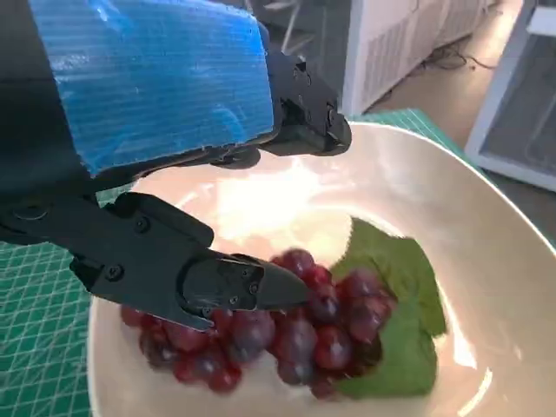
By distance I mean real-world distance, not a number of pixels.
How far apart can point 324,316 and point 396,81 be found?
86.91 inches

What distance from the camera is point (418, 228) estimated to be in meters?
0.25

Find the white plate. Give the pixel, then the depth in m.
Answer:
(486, 261), 0.208 m

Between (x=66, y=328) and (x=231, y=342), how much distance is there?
0.13 m

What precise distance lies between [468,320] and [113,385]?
0.626 ft

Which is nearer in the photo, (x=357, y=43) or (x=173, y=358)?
(x=173, y=358)

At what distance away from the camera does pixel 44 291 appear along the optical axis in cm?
23.7

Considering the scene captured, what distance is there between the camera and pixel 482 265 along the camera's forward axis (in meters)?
0.21

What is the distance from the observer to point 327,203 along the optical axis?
27.8 centimetres

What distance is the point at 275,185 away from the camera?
0.28m

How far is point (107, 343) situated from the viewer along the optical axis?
0.511 ft

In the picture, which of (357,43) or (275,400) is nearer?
(275,400)

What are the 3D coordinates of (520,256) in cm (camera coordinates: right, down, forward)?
(13.8, 2.6, 19.0)

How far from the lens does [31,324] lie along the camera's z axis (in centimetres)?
21.9

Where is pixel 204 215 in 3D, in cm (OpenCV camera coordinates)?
(-5.4, 0.3, 25.3)

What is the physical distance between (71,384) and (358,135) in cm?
24.6

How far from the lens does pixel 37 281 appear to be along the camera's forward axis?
0.24m

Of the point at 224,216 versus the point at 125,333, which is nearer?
the point at 125,333
